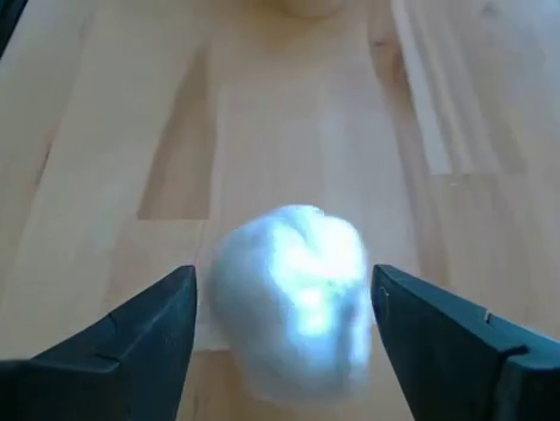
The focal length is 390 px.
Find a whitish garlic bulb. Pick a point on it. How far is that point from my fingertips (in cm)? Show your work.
Where the fingertips would meet: pixel (292, 281), depth ≈ 10.9 cm
Whitish garlic bulb: pixel (292, 297), depth ≈ 9.7 cm
Forward = object depth - fingertip depth = 9.7 - 10.9 = -1.2 cm
Right of the fingertips ≈ -0.1 cm
Down from the fingertips ≈ 0.2 cm
Total distance = √(forward² + right² + down²) = √((-1.2)² + (-0.1)² + 0.2²) = 1.2 cm
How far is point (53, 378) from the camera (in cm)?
4.0
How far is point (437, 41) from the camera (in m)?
0.197
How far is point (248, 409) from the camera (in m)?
0.127
